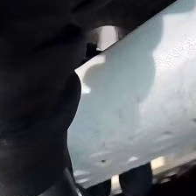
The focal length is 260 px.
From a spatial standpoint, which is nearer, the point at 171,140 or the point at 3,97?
the point at 3,97

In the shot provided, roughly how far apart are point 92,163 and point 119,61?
0.042 m

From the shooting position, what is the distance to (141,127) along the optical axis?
0.088 metres

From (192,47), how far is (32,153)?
2.01 inches

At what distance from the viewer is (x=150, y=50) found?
8.0cm

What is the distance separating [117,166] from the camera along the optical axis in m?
0.109

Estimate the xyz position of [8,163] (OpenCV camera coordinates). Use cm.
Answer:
(-2.2, 1.6, 6.5)

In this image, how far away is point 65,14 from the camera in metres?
0.056

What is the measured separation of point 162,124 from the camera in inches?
3.41

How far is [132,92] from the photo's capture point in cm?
8.4

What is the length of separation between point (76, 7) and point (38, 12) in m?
0.012

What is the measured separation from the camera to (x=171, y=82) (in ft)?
0.258

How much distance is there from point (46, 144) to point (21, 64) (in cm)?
2.3

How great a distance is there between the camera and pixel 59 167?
78mm

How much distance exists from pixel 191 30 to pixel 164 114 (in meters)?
0.026

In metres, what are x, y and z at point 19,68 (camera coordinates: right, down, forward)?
(-0.014, -0.005, 0.052)

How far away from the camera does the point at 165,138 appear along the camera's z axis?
0.093 metres

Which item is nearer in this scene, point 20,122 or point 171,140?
point 20,122

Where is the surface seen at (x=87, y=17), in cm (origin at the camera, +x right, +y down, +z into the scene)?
(-0.3, -2.0, 7.0)
